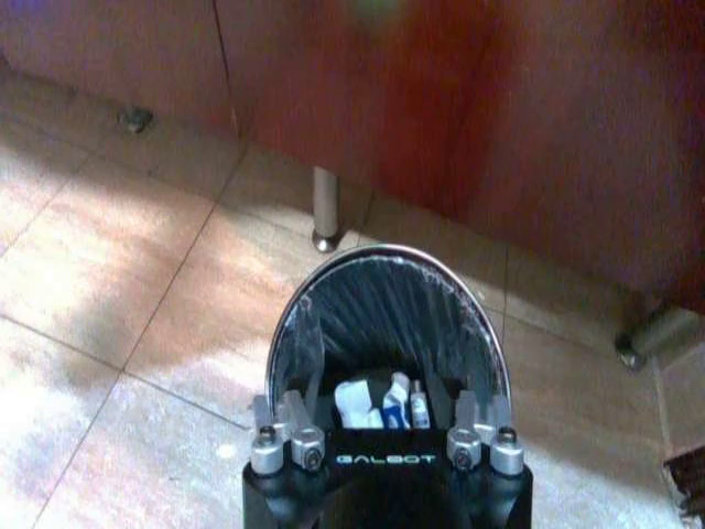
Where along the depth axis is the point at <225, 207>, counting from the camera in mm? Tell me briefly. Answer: The camera is 807 millimetres from the point at <225, 207>.
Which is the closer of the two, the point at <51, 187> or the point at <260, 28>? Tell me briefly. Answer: It's the point at <260, 28>.
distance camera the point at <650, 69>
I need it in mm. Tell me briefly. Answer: I'd say 345 millimetres.
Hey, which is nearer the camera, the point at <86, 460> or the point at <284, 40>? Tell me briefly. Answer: The point at <284, 40>, by the look of it.
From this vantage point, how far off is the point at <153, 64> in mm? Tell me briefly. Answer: I'd say 544 millimetres.
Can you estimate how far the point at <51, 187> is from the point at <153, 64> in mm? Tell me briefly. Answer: approx 444 millimetres
